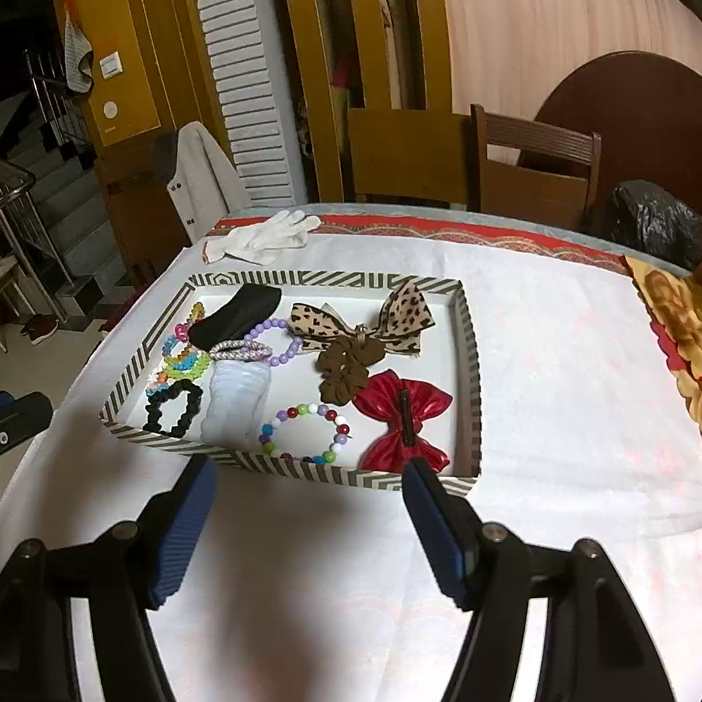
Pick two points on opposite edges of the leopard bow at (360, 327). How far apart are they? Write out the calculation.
True size ~ 12.9 cm
Edges: (302, 339), (431, 313)
Size in pixels = sqrt((431 - 302)**2 + (339 - 313)**2) = 132 px
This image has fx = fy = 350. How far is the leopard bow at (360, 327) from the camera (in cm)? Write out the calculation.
Depth = focal length * true size / size in pixels = 350 * 12.9 / 132 = 34.2 cm
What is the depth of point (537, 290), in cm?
37.5
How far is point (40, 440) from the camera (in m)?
0.329
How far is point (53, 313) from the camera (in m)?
1.954
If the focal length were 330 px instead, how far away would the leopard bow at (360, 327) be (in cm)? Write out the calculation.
Depth = focal length * true size / size in pixels = 330 * 12.9 / 132 = 32.2 cm
